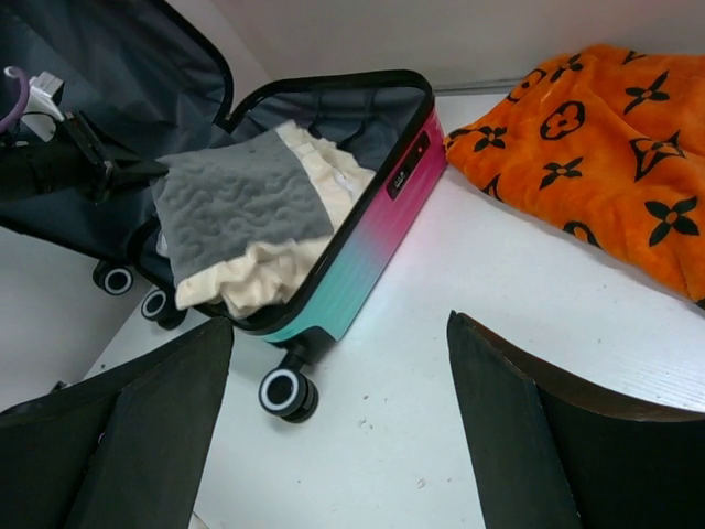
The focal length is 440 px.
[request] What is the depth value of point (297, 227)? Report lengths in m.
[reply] 0.565
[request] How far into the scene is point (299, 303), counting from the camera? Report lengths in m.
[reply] 0.458
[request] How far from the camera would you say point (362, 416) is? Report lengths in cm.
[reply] 47.1
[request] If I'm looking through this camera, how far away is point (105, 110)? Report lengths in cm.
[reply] 69.5
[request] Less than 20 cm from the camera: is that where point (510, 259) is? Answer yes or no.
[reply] No
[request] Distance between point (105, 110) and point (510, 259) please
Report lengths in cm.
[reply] 66.0
